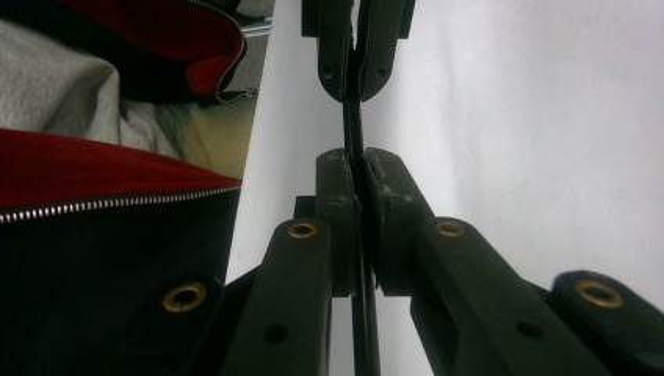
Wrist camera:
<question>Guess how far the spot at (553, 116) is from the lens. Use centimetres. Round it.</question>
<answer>18cm, roughly.</answer>
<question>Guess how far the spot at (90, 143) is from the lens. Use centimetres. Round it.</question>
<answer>19cm, roughly.</answer>
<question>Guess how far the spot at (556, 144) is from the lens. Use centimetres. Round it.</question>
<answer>18cm, roughly.</answer>
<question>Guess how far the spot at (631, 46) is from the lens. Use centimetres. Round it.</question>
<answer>19cm, roughly.</answer>
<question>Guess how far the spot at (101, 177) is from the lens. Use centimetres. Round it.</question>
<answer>18cm, roughly.</answer>
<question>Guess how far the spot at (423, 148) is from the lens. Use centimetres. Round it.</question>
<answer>19cm, roughly.</answer>
